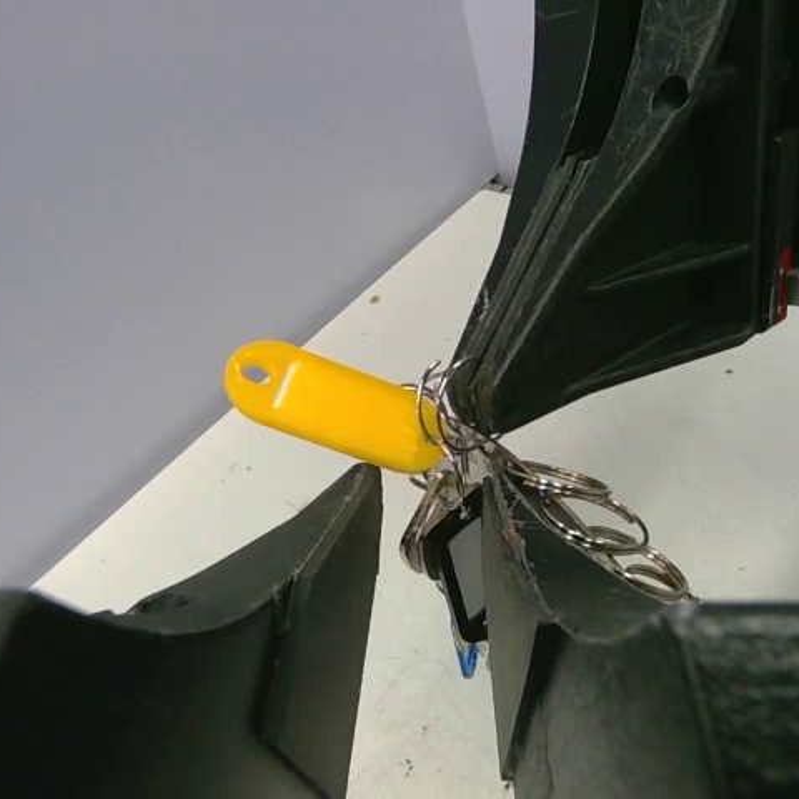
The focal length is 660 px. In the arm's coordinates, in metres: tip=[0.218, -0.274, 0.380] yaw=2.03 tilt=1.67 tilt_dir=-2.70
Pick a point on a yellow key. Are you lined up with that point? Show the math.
Yellow key: pixel (290, 390)
Where the gripper would land if lowered vertically: (429, 482)
Offset right in the image ≈ -0.023 m
Offset up in the image ≈ 0.007 m
Image right, in the arm's axes = (cos(yaw), sin(yaw)) = (cos(2.03), sin(2.03)) = (-0.443, 0.896)
Image up, in the arm's axes = (-sin(yaw), cos(yaw)) = (-0.896, -0.443)
Move = offset right · image right + offset up · image up = -0.023 · (-0.443, 0.896) + 0.007 · (-0.896, -0.443) = (0.004, -0.024) m
Goal = tip + move = (0.218, -0.274) + (0.004, -0.024) = (0.222, -0.298) m
Length of the move = √(0.004² + (-0.024)²) = 0.024 m
Lined up (within 0.02 m)? 0.024 ≥ 0.02, so no
